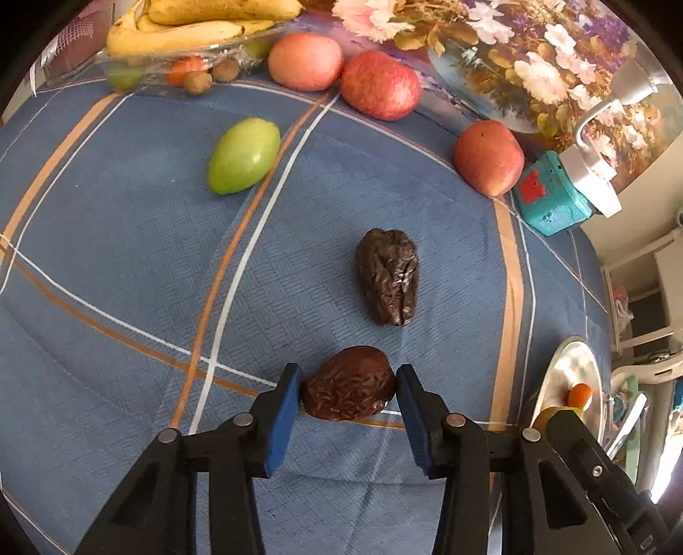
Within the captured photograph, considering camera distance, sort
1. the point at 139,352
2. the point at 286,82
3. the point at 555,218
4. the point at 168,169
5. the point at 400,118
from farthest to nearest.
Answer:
the point at 555,218, the point at 400,118, the point at 286,82, the point at 168,169, the point at 139,352

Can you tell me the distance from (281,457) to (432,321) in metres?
0.12

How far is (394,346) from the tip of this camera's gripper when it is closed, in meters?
0.04

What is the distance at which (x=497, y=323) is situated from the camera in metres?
0.18

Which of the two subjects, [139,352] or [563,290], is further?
[563,290]

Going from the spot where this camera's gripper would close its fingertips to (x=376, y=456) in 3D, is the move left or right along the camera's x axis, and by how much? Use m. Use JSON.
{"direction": "right", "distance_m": 0.018}

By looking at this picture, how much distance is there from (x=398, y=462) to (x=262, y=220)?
6.49 inches

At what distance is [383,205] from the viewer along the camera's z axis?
0.566 feet

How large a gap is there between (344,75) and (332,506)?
1.083 feet

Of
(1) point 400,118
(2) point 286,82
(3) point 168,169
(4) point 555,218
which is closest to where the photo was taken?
(3) point 168,169

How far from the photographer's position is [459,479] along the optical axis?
0.05 metres

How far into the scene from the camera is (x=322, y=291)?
145 mm

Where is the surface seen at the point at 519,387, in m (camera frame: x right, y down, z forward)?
(0.149, 0.075, 0.180)

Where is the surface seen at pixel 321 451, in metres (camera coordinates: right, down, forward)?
(-0.013, 0.080, 0.121)

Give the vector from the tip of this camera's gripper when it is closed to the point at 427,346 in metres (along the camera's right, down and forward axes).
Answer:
(0.052, -0.006, 0.027)

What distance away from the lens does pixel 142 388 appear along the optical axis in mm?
97

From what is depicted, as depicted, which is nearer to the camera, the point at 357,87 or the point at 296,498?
the point at 296,498

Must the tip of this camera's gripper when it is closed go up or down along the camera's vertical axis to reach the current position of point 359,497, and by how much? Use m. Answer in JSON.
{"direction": "down", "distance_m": 0.078}

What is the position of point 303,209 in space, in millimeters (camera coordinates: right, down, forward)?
(-26, -56, 154)

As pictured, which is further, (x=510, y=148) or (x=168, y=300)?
(x=510, y=148)

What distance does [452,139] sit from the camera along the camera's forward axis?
9.83 inches

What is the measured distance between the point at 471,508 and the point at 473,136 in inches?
10.47

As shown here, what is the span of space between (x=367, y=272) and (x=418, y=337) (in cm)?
5.4

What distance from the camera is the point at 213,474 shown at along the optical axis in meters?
0.05

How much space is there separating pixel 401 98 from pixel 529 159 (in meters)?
0.21

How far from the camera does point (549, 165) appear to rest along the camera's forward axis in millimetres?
205

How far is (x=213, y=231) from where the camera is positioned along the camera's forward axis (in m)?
0.13
